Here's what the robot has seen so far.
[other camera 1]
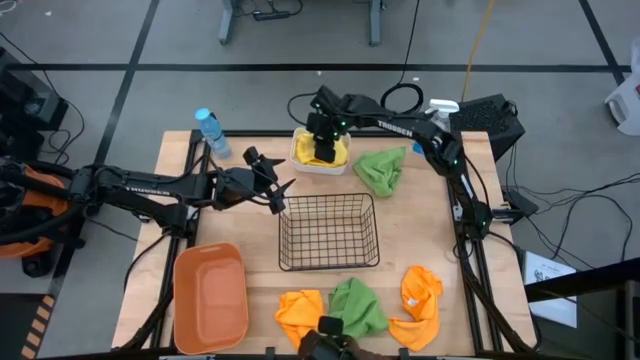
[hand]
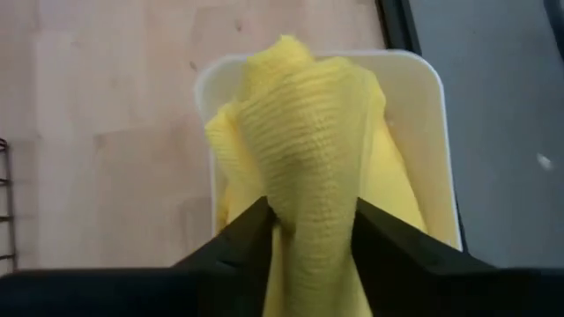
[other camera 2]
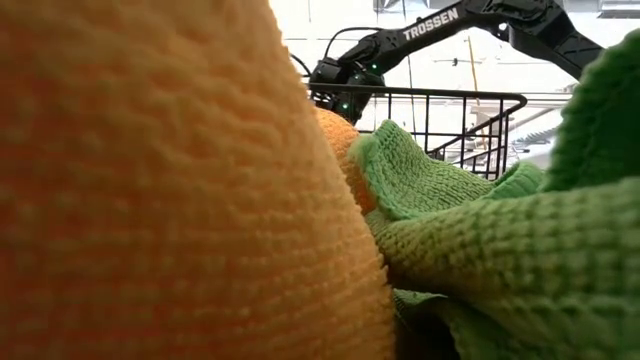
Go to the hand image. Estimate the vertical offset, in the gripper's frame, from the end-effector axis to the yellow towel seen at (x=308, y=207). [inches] 0.5 inches up in the wrist view.
